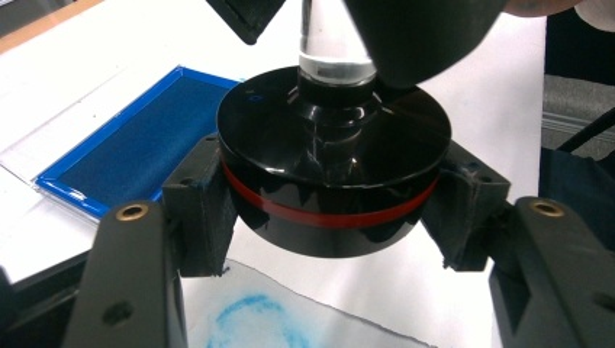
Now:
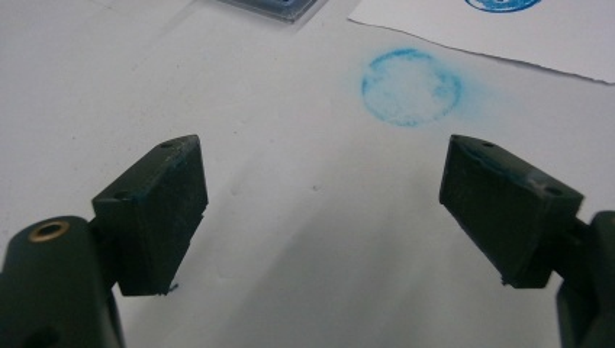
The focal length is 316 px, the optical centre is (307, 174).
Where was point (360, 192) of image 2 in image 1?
out of view
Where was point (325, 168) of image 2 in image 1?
out of view
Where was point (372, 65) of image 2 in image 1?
[219, 320]
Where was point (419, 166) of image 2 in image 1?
out of view
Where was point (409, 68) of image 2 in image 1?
[258, 326]
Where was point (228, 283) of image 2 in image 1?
out of view
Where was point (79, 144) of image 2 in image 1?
out of view
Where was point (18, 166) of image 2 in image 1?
out of view
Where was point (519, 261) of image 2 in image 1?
on the gripper
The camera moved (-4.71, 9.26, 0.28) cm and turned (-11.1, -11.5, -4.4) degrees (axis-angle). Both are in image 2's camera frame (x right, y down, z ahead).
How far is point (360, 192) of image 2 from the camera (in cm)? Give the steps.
Same point in image 1: out of view, so can't triangulate
Depth by eye ≈ 12.9 cm
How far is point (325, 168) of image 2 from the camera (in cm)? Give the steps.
Same point in image 1: out of view, so can't triangulate
Depth by eye ≈ 13.7 cm
